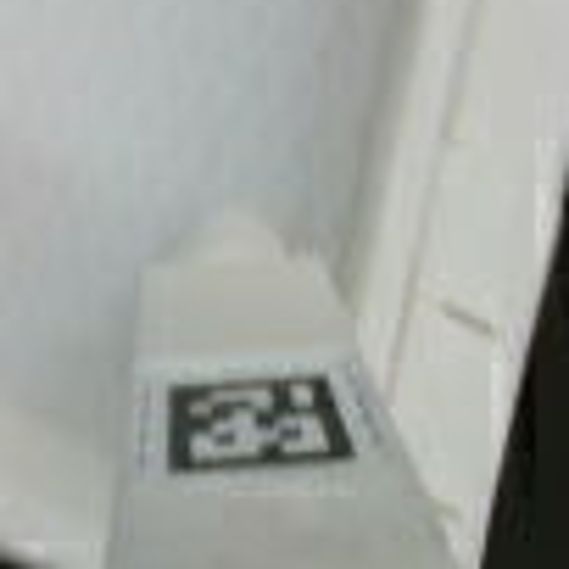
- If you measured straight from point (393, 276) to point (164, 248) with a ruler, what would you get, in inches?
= 1.9
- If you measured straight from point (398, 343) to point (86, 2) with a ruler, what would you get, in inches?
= 2.8
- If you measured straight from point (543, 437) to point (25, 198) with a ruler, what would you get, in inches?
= 4.4
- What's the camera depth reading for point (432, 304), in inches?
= 6.2
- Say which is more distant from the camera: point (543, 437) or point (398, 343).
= point (543, 437)
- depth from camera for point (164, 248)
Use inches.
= 7.1
